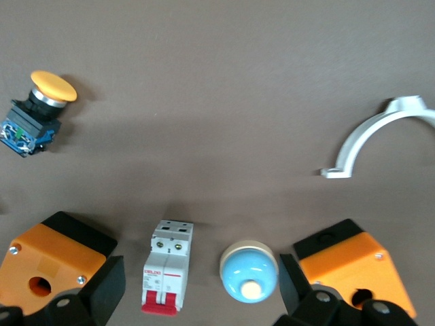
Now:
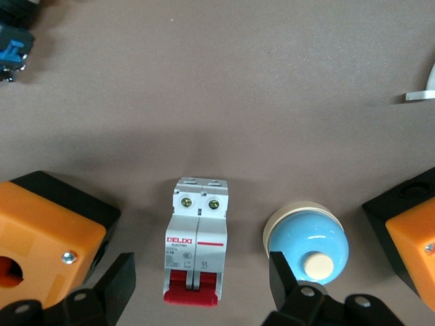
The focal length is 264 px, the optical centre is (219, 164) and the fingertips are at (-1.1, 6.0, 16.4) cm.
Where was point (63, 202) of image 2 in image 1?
[77, 238]
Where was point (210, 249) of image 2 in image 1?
[172, 278]
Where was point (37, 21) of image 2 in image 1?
[63, 112]
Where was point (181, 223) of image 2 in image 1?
[156, 258]
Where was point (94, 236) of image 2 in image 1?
[97, 263]
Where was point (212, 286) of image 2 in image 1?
[173, 302]
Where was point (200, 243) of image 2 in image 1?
[165, 274]
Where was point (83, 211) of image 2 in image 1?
[90, 244]
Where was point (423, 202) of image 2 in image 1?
[326, 248]
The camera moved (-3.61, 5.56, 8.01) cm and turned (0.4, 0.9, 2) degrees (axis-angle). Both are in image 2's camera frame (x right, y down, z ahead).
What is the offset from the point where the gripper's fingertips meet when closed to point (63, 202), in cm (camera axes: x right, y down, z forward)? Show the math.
In image 1: (77, 238)
Lens distortion: small
Without the rotation = (77, 238) rotated by (-0.4, -0.9, -2) degrees = (74, 246)
Shift in y = 246 - 202 = 44 px
Pixels from centre = 246 - 164 = 82 px
Depth = (focal length * move down - pixels from centre * move ahead) / shift = (264 * 5.56 - 82 * 8.01) / 44 = (1467.84 - 656.82) / 44 = 811.02 / 44 = 18.4 cm
Right of the camera = (x - centre x) * depth / focal length = (63 - 219) * 18.4 / 264 = -10.9 cm
Down from the camera = (y - centre y) * depth / focal length = (202 - 164) * 18.4 / 264 = 2.6 cm
Offset = (right, down, depth) - fingertips = (-10.9, 2.6, 18.4) - (-1.1, 6.0, 16.4) = (-9.8, -3.4, 2.0) cm
Between the fingers? no
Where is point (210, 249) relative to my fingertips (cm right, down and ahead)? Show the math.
In image 1: (172, 278)
Lens distortion: small
Without the rotation = (172, 278) rotated by (-0.4, -0.9, -2) degrees = (172, 282)
Shift in x = 172 - 210 = -38 px
Pixels from centre = 172 - 219 = -47 px
Depth = (focal length * move right - pixels from centre * move ahead) / shift = (264 * (-3.61) - (-47) * 8.01) / (-38) = (-953.04 - (-376.47)) / (-38) = -576.57 / (-38) = 15.2 cm
Right of the camera = (x - centre x) * depth / focal length = (210 - 219) * 15.2 / 264 = -0.5 cm
Down from the camera = (y - centre y) * depth / focal length = (249 - 164) * 15.2 / 264 = 4.9 cm
Offset = (right, down, depth) - fingertips = (-0.5, 4.9, 15.2) - (-1.1, 6.0, 16.4) = (0.6, -1.1, -1.2) cm
Between the fingers? maybe
